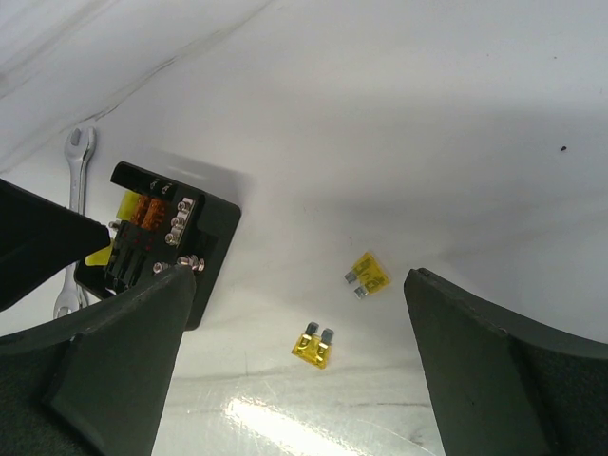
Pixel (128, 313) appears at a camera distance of ninety-five millimetres.
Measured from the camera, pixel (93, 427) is eighty millimetres away.
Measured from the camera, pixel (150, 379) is one hundred nine millimetres away.
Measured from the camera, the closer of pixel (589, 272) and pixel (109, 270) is pixel (589, 272).
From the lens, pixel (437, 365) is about one hundred eighteen millimetres away.
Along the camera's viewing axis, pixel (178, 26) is two hundred ninety-seven millimetres out.
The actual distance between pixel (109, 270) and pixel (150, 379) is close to one hundred fifty-three millimetres.
